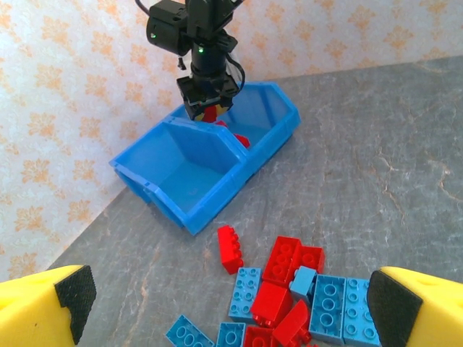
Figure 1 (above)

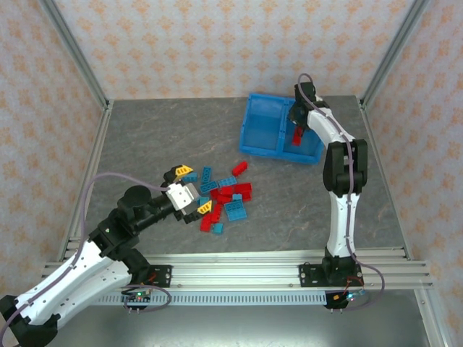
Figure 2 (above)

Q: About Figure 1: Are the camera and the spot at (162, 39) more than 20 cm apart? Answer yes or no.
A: yes
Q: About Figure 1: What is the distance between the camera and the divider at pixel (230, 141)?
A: 48.2 cm
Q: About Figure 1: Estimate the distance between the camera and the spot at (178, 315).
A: 38.5 cm
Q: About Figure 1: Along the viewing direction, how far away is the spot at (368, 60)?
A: 70.7 cm
